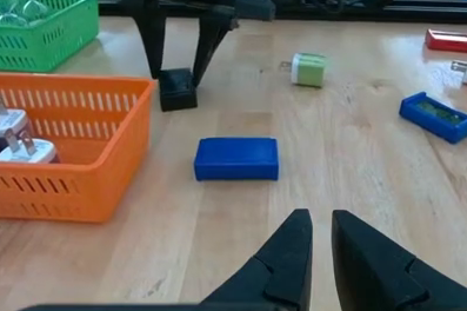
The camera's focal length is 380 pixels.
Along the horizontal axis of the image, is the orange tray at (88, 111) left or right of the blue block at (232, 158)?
left
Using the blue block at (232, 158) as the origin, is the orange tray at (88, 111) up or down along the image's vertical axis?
up
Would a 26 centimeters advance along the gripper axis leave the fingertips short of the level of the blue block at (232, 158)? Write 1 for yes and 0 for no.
0
